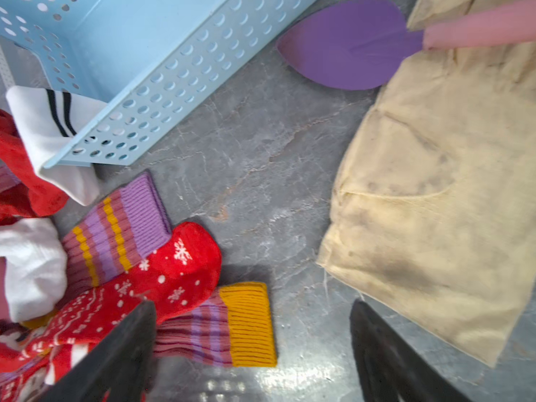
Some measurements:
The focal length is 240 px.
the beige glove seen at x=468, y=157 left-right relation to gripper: right
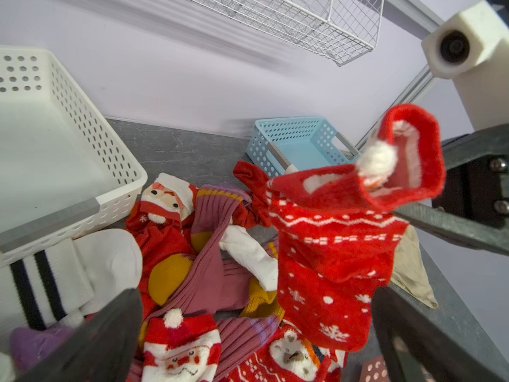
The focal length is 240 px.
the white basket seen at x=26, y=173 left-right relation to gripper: left
